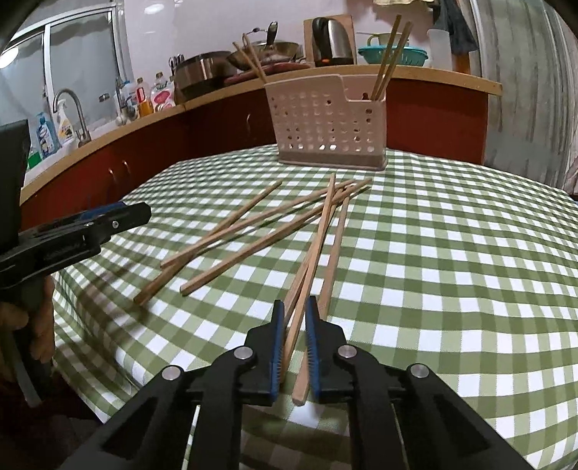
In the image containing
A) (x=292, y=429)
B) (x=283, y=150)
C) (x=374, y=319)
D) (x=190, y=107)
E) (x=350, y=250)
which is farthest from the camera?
(x=190, y=107)

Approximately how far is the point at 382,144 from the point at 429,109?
37.7cm

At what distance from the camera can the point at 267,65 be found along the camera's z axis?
754mm

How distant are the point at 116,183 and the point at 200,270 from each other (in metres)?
0.713

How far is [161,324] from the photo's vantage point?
154mm

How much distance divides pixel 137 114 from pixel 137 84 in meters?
0.190

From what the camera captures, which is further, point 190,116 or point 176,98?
point 176,98

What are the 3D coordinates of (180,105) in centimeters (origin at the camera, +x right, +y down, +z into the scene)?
(-45.3, -55.1, 80.6)

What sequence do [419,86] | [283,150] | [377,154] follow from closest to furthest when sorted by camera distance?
[377,154] → [283,150] → [419,86]

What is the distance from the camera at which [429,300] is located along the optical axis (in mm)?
134

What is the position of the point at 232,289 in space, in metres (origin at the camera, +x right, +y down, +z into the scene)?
(-0.044, 0.042, 0.177)

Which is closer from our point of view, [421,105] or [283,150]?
[283,150]

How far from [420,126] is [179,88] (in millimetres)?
1045

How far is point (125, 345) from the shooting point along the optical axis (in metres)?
0.137

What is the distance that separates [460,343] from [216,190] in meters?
0.355

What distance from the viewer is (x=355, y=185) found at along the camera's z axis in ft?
0.899

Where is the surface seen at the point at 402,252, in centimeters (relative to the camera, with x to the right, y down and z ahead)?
(9.4, 1.3, 17.9)

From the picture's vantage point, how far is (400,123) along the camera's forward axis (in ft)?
1.828

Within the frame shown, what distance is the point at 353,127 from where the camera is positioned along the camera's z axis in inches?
11.74

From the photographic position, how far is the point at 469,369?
0.288 feet

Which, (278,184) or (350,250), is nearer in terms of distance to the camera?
(350,250)

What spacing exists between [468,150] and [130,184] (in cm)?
109.9

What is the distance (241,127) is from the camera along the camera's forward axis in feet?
2.618
